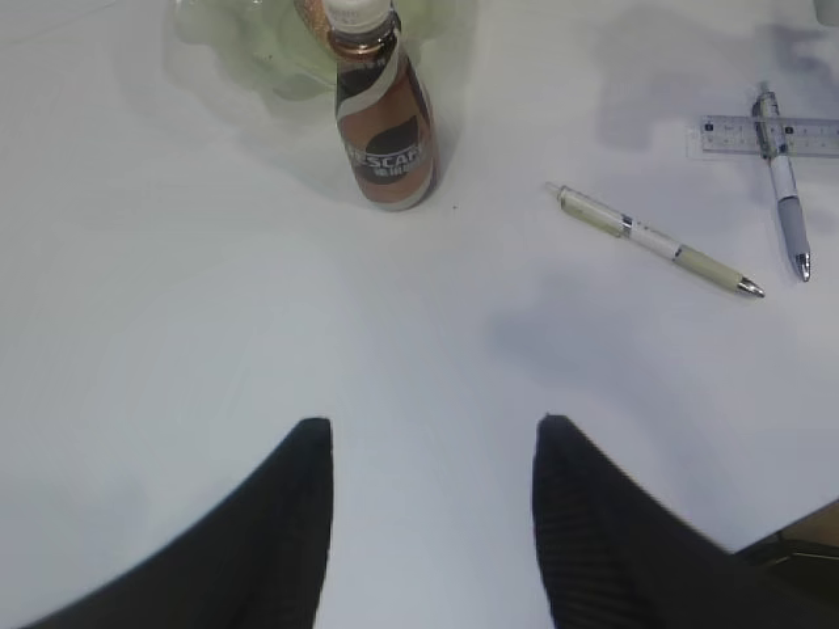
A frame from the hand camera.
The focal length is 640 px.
Q1. You're looking through the wrist camera. How would you move to aim straight at the coffee bottle in m?
A1. Left 0.02m; up 0.04m.

Q2. Does the TCP fall short of the coffee bottle after 0.5m along its heading?
A2. No.

Q3. Sideways, where's the beige pen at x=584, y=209 compared to the fingertips in m?
A3. Right 0.10m.

Q4. How far is the beige pen beyond where the jaws currently end, along the gripper axis in m?
A4. 0.31m.

